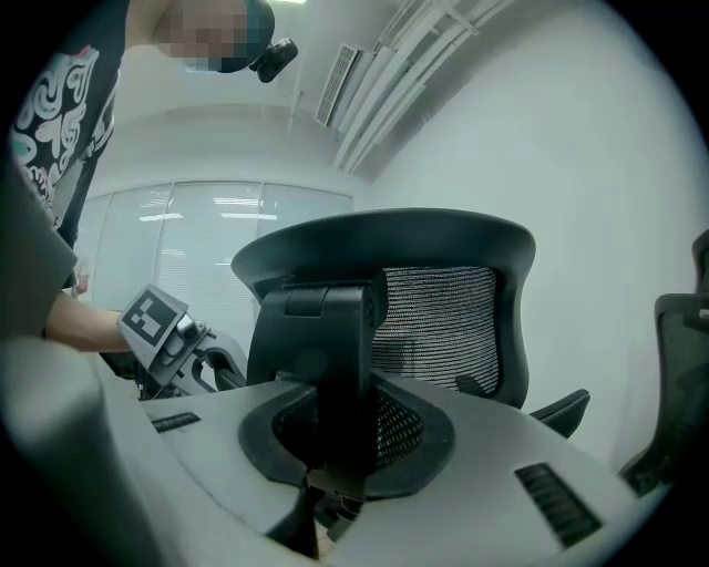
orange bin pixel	orange bin not visible
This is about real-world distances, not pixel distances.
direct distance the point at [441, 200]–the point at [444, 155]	0.38 meters
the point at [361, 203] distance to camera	2.03 meters
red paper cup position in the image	no red paper cup visible
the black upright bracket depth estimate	0.08 meters
